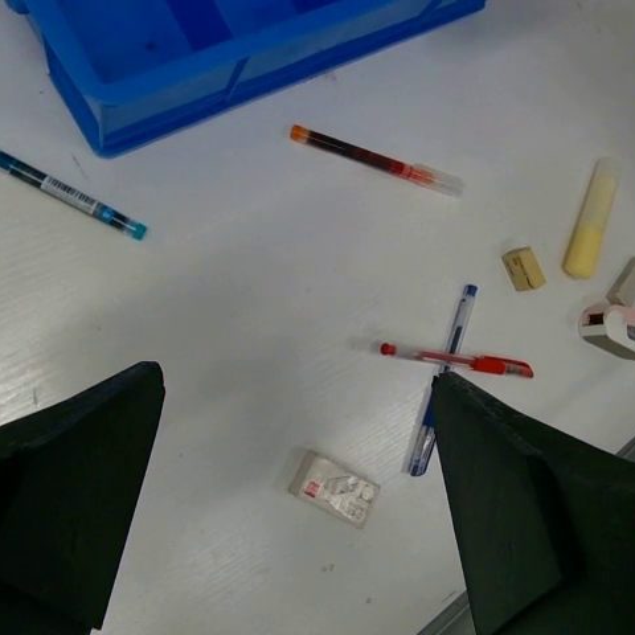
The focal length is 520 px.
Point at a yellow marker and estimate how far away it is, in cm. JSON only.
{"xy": [590, 217], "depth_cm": 45.1}
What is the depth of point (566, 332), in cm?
43.9
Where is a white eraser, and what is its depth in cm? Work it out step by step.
Pixel: (335, 487)
Opposite edges: (297, 470), (372, 507)
Size in the image = √((372 − 297)² + (507 − 470)²) = 84 px
Actual size ≈ 5.7 cm
Distance = focal length × actual size ÷ size in the image = 520 × 5.7 ÷ 84 = 35.3 cm
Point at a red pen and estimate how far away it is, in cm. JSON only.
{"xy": [375, 159], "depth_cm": 36.9}
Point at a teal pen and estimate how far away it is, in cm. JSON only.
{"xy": [37, 179], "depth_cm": 28.3}
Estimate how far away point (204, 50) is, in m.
0.246
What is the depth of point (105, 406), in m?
0.112
